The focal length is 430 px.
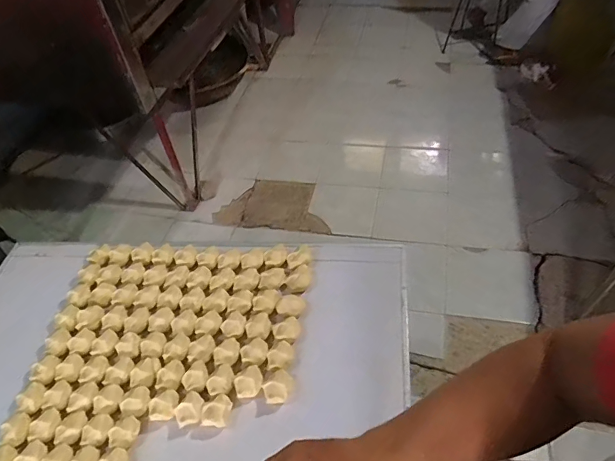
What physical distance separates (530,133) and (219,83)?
70.25 inches

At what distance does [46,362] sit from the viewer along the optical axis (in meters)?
0.70

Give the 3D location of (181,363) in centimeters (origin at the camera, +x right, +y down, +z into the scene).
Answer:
(-19.6, 20.8, 67.4)

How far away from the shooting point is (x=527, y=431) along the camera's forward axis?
402mm

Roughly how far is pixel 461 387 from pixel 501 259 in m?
1.38

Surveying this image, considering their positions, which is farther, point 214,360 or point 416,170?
point 416,170

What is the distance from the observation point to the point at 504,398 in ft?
1.34

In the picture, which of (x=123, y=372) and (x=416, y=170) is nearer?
(x=123, y=372)

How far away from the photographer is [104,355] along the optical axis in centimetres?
70.4

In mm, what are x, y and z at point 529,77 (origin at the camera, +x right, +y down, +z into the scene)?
(1284, -887, 2505)

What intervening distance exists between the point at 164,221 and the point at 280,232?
0.63 meters

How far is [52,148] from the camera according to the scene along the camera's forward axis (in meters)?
2.44

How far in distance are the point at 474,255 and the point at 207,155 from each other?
52.00 inches

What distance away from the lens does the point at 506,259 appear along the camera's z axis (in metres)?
1.66

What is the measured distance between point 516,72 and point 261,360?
8.239 ft

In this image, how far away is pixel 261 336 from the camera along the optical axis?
68.9 centimetres

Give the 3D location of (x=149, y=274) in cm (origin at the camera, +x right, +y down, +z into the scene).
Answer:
(-29.0, 8.1, 79.1)

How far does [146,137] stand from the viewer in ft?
7.58

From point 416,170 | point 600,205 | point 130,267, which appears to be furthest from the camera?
point 416,170

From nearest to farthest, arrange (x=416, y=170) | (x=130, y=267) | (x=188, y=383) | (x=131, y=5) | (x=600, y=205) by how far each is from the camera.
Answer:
(x=188, y=383), (x=130, y=267), (x=131, y=5), (x=600, y=205), (x=416, y=170)

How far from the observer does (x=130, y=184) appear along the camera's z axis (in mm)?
2237

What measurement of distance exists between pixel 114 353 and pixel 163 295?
11.8 centimetres

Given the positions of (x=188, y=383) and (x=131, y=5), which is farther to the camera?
(x=131, y=5)
